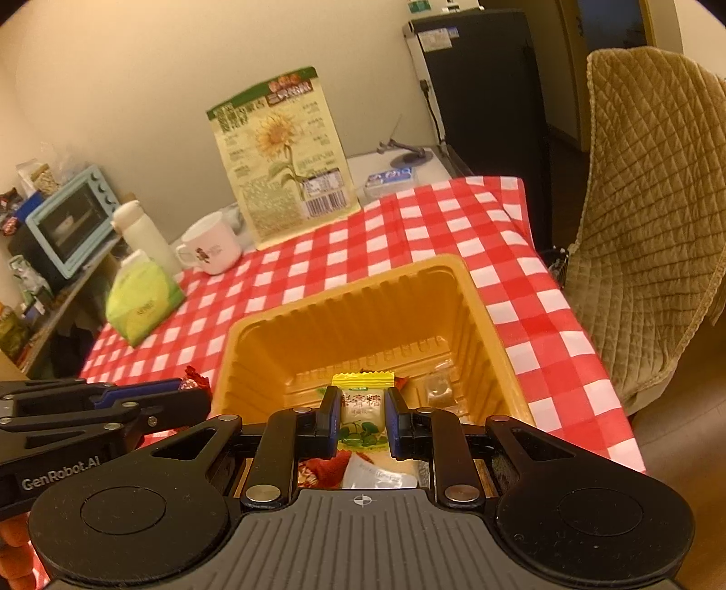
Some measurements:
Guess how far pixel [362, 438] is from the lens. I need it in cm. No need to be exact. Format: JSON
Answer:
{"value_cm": 13}
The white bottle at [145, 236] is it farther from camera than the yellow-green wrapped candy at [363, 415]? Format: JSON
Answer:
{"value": true}
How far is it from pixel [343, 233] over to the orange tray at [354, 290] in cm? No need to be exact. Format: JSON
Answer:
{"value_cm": 23}
